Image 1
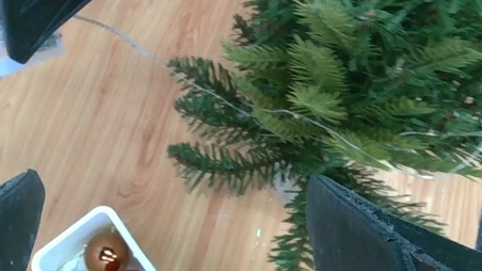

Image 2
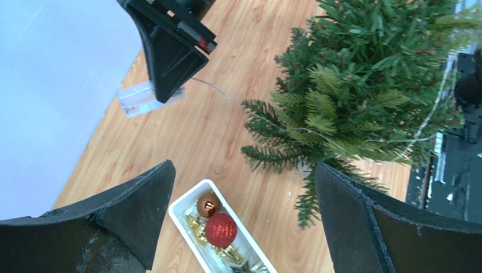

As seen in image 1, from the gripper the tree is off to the right.
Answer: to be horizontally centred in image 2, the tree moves left.
